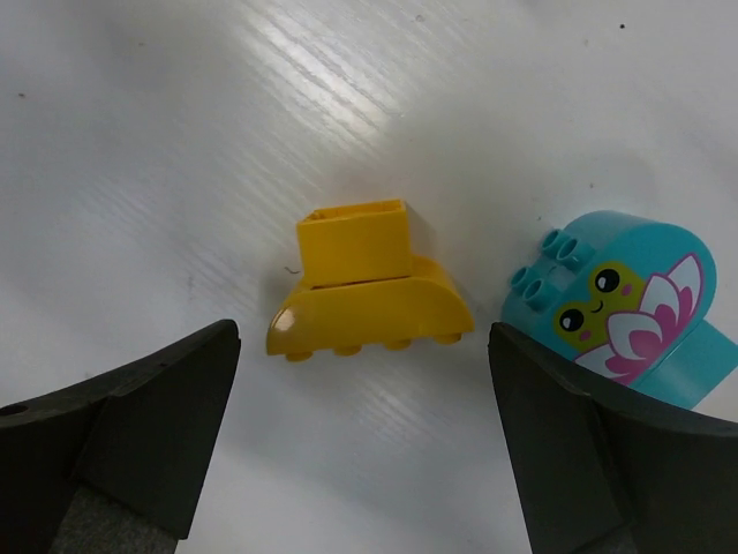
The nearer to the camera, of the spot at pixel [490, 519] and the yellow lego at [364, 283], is the yellow lego at [364, 283].
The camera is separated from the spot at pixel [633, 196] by 15.3 cm.
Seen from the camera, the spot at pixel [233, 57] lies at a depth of 14.5 cm.
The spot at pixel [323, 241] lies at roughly 12.8 cm from the camera.
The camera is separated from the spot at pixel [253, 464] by 18.4 cm.
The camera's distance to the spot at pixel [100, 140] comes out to 15.3 cm.
